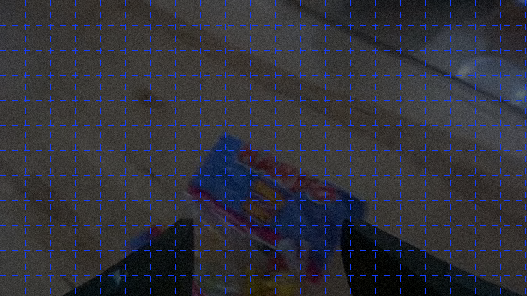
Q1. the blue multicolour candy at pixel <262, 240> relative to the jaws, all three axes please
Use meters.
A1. Left 0.004 m, down 0.012 m, forward 0.017 m.

